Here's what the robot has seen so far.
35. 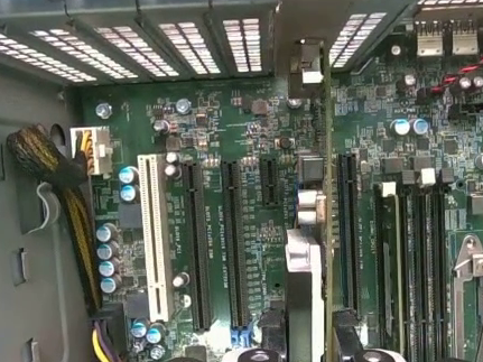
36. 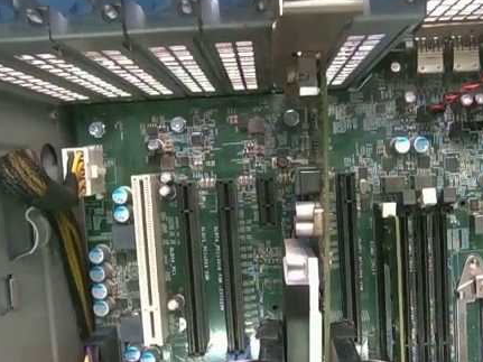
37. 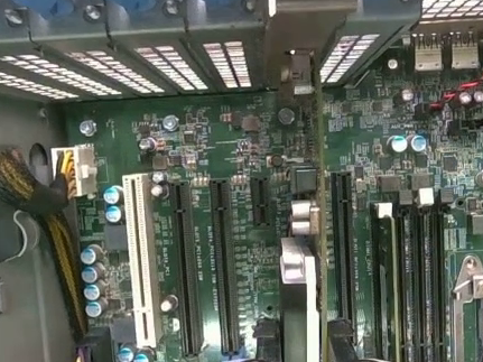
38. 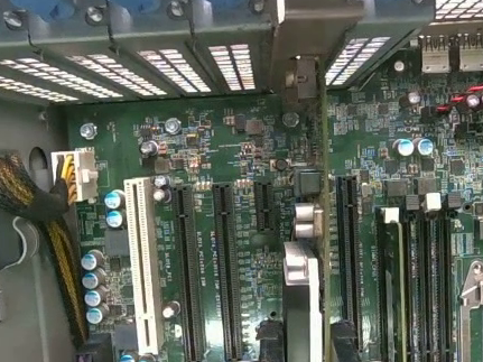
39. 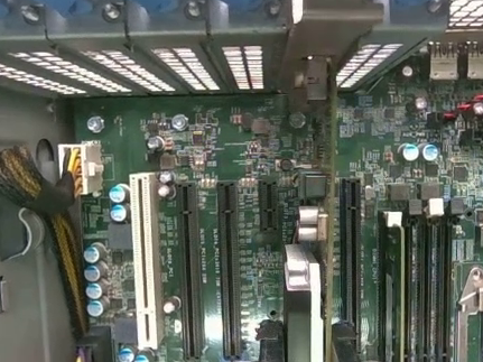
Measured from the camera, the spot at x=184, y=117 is 22 cm away.
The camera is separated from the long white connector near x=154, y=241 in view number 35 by 23 cm.
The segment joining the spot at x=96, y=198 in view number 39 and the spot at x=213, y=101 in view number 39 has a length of 8 cm.
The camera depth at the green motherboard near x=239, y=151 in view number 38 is 22 cm.
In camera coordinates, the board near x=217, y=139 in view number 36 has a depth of 23 cm.
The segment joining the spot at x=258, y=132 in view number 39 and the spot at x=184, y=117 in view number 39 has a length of 4 cm.
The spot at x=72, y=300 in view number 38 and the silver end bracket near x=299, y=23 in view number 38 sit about 18 cm from each other.
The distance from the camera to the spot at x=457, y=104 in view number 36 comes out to 22 cm.
